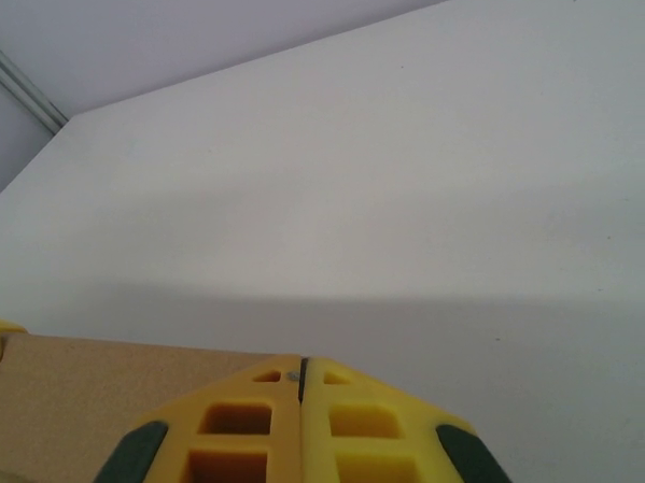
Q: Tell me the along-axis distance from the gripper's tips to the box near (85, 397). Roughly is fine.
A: 2 centimeters
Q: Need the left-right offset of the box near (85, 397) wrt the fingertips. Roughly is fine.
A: 7 centimeters left
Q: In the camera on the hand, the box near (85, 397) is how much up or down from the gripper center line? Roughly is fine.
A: 3 centimeters down
